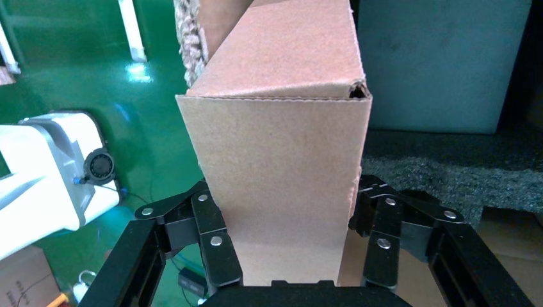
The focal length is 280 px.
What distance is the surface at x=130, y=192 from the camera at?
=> 1.68 m
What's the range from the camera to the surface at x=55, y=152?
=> 1.33 m
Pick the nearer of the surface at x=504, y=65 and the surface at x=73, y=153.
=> The surface at x=504, y=65
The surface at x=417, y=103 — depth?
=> 0.35 m
